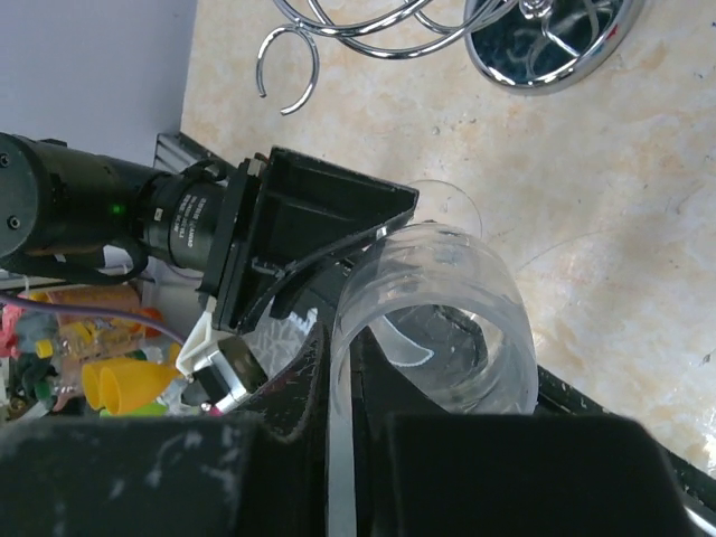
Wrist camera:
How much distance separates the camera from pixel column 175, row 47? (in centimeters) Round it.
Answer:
About 79 cm from the camera.
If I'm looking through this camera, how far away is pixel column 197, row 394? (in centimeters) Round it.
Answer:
Pixel column 197, row 394 sits about 26 cm away.
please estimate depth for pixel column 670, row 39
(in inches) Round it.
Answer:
I'd say 13 in.
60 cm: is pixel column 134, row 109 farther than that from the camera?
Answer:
yes
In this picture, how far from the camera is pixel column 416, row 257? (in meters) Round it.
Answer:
Its depth is about 0.15 m.
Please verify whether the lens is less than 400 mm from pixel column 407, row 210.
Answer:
yes
